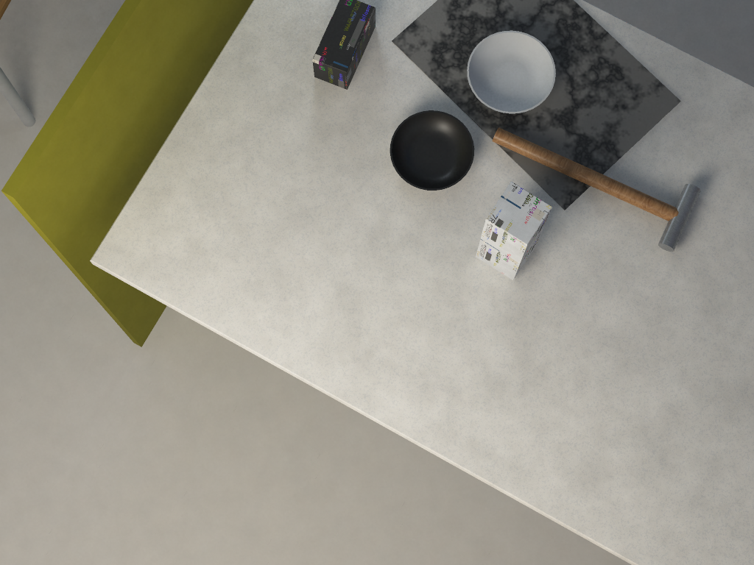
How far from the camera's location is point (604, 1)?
3238 mm

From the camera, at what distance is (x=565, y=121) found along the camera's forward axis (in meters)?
2.303

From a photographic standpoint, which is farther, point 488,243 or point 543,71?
point 543,71

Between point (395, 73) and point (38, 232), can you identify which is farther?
point (395, 73)

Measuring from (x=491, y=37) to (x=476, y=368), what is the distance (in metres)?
0.544

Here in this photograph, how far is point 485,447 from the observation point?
2181mm

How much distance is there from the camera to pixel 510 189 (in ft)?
6.729

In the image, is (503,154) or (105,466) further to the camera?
(105,466)

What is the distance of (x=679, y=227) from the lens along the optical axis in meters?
2.235

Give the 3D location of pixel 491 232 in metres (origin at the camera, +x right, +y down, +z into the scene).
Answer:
(0.169, -0.074, 2.080)

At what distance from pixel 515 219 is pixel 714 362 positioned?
1.410 ft

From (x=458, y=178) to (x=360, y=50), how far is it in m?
0.265

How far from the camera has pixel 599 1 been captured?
3238mm

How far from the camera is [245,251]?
7.397 ft

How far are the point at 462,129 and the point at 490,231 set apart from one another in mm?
262

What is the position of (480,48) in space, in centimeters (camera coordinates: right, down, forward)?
(16.9, -38.2, 230.8)

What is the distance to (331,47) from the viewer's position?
225.5 cm

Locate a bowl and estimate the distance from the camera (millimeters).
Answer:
[431, 150], 2290 millimeters
